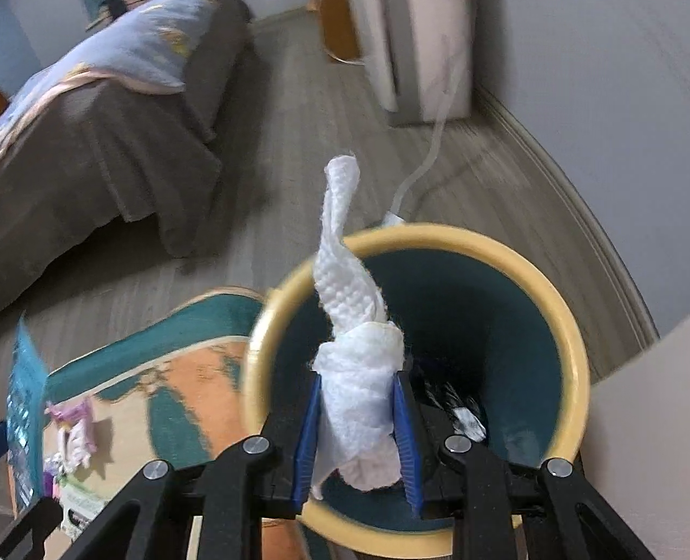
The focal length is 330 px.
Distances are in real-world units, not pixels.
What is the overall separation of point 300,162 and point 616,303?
782mm

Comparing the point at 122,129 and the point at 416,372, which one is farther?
the point at 122,129

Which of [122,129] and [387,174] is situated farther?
[387,174]

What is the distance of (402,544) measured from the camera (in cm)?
15.6

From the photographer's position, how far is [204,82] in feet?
2.845

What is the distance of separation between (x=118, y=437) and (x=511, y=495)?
0.368 m

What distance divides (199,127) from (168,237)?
0.318 m

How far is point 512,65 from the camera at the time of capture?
571 mm

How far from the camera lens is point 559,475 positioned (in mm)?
57

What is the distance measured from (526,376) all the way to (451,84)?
75.9 centimetres

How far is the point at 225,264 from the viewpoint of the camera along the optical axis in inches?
26.88

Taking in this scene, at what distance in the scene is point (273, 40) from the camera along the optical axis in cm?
175.2

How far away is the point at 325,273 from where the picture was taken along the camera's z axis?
0.127 meters

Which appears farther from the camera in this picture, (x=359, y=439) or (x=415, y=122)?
(x=415, y=122)

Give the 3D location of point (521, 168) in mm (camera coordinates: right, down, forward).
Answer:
(405, -267, 667)

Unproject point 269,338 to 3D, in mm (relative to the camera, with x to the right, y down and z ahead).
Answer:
(-60, 46, 257)

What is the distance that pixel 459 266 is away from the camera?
28.5cm

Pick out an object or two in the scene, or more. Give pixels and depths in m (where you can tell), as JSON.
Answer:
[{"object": "bin", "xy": [573, 339], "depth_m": 0.202}, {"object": "pink wrapper", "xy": [71, 419]}, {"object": "twisted white tissue", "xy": [355, 360], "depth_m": 0.113}]
